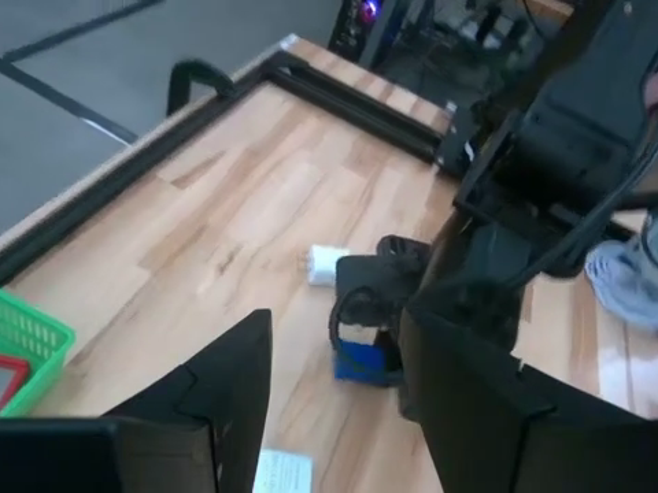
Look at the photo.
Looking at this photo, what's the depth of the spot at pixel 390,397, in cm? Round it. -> approximately 43 cm
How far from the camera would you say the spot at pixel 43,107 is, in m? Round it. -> approximately 1.67 m
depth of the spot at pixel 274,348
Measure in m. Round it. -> approximately 0.43 m
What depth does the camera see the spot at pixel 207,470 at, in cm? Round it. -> approximately 5 cm
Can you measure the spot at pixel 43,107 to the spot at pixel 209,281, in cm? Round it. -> approximately 168 cm
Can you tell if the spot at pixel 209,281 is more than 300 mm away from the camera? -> yes
